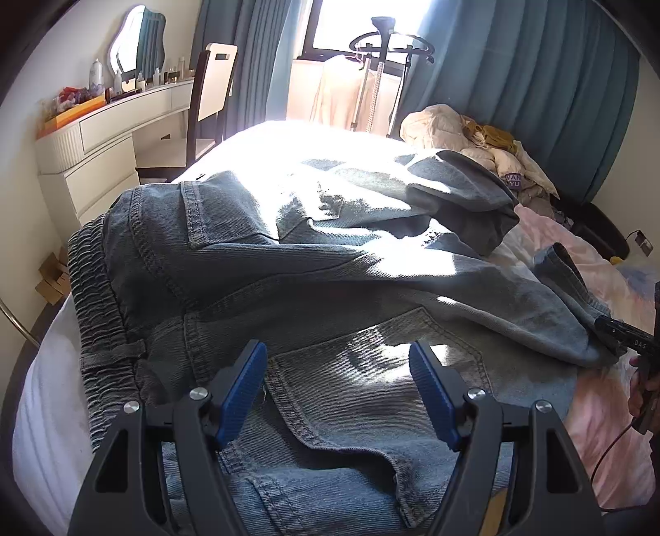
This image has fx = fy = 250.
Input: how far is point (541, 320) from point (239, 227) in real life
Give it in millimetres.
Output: Roughly 355 mm in a straight line.
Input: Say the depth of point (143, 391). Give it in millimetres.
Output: It's about 123 mm away.
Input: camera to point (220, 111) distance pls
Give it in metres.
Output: 0.972 m, roughly.
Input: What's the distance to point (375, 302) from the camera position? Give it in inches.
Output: Maybe 8.0 in.
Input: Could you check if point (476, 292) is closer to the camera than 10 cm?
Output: No.
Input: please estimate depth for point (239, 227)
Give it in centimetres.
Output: The camera is 16.4 cm from point (239, 227).
